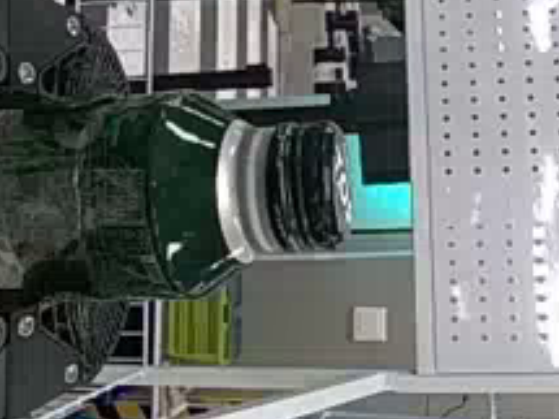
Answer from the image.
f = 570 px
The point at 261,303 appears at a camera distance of 2206mm.
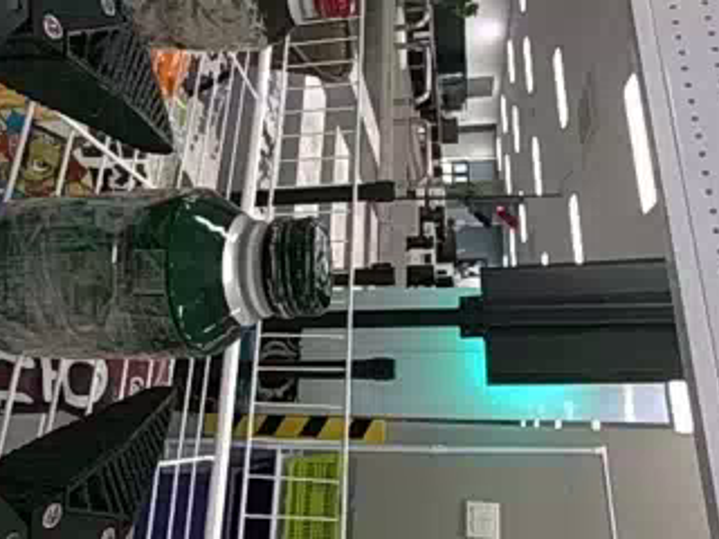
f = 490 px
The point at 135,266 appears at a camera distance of 162mm.
